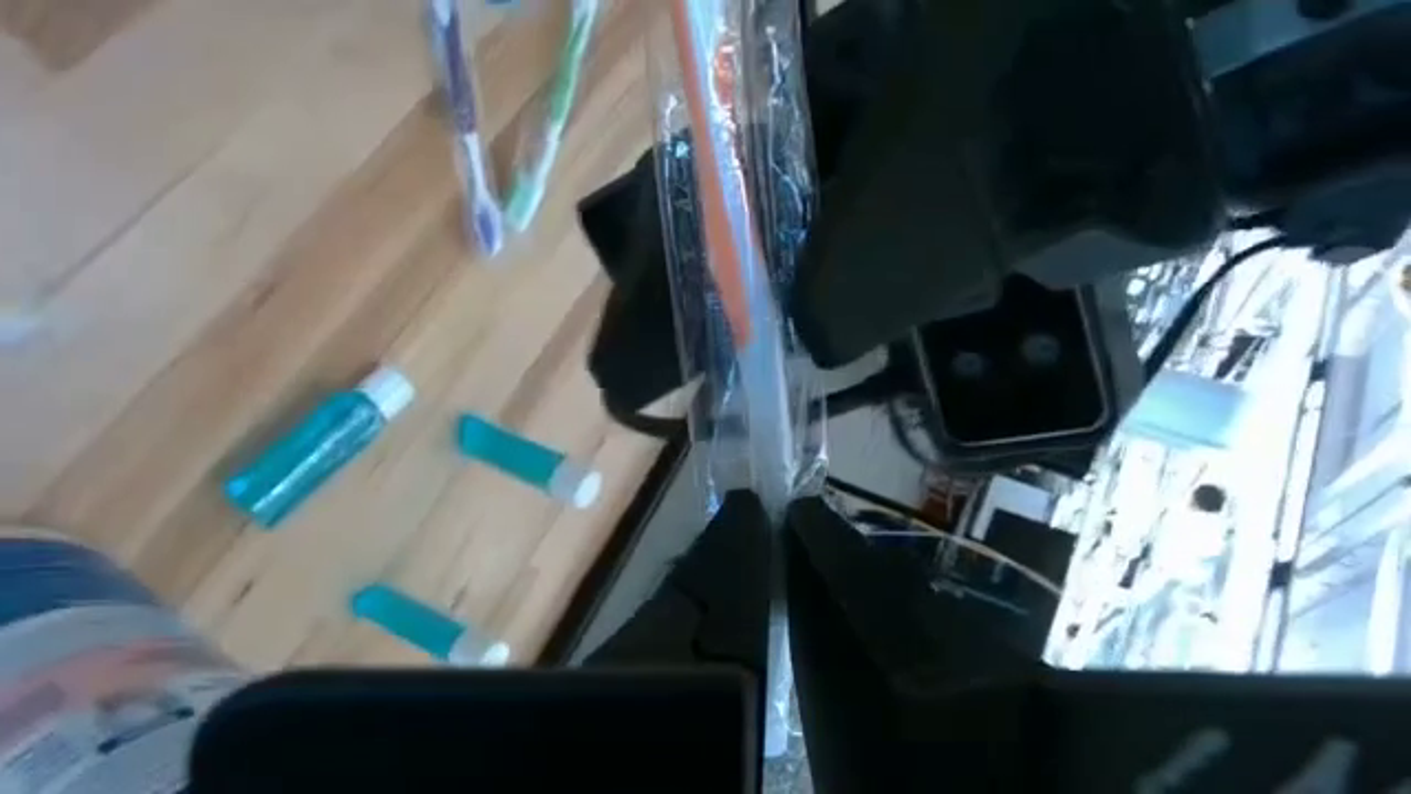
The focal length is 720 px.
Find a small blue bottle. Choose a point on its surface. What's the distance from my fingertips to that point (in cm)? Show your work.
Where the fingertips would meet: at (774, 522), depth ~ 10.9 cm
Small blue bottle: at (267, 488), depth ~ 31.0 cm
Forward = object depth - fingertip depth = 31.0 - 10.9 = 20.1 cm
Right of the fingertips ~ -20.1 cm
Down from the fingertips ~ 2.0 cm
Straight-line distance = sqrt(forward**2 + right**2 + down**2) = sqrt(20.1**2 + (-20.1)**2 + 2.0**2) = 28.5 cm
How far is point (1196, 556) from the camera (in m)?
3.89
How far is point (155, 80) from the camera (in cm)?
24.1
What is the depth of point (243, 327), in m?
0.29
